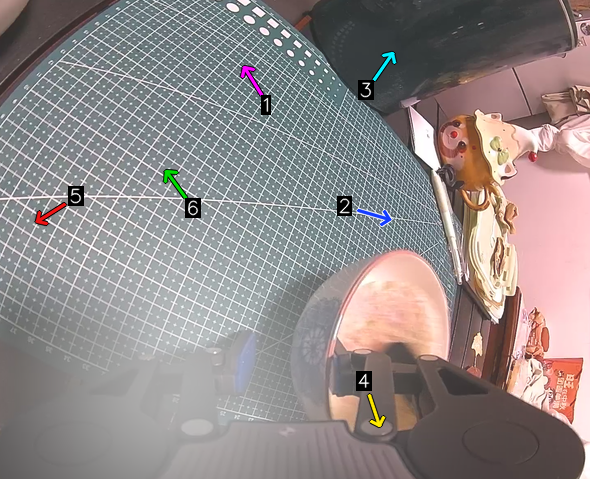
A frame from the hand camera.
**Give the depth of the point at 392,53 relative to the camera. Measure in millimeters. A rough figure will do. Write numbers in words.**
two hundred eighteen millimetres

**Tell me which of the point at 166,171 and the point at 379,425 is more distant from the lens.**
the point at 166,171

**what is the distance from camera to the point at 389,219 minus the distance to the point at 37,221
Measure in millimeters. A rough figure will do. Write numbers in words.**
one hundred sixty-three millimetres

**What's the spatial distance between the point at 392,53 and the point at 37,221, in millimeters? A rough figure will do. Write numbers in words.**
two hundred seventy-five millimetres

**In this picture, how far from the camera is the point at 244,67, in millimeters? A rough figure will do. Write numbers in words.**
one hundred eighty-four millimetres

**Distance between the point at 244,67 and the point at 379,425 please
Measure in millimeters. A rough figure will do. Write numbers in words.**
two hundred twelve millimetres

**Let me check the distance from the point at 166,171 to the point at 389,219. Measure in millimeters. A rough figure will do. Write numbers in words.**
one hundred ninety-two millimetres

